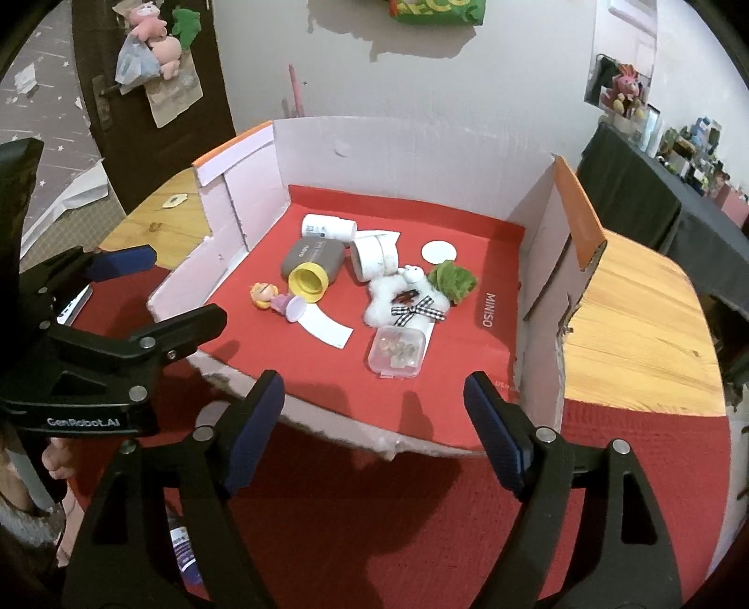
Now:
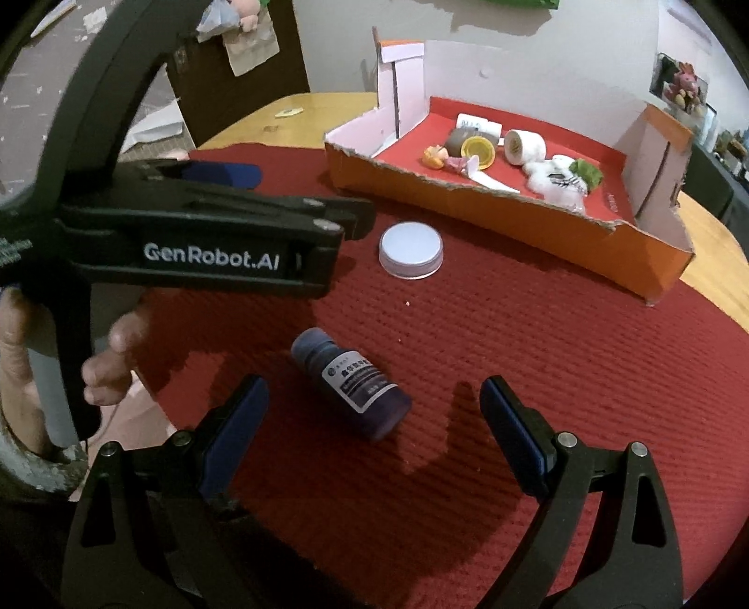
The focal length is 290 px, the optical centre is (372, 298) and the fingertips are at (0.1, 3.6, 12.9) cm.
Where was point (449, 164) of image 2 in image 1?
[272, 307]
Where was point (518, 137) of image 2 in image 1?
[357, 253]
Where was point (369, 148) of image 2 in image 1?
[208, 282]
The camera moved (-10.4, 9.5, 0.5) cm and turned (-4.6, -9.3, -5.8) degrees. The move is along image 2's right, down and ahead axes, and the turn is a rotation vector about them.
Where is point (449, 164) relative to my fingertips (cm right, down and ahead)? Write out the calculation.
Match in image 1: (272, 307)
Lens distortion: too large to triangulate
Depth ≈ 21.8 cm
Right of the camera ≈ 6.4 cm
Down from the camera ≈ -11.2 cm
Offset = (right, down, depth) - fingertips = (6.4, -11.2, 21.8) - (0.1, 3.6, 12.9) = (6.3, -14.8, 8.9) cm
Between the fingers? no
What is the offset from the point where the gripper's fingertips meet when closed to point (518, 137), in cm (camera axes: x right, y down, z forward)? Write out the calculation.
Match in image 1: (357, 253)
Lens distortion: too large to triangulate
Depth ≈ 21.0 cm
Right of the camera ≈ 13.3 cm
Down from the camera ≈ -14.7 cm
Offset = (right, down, depth) - fingertips = (13.3, -14.7, 21.0) - (0.1, 3.6, 12.9) = (13.2, -18.3, 8.1) cm
Between the fingers? no
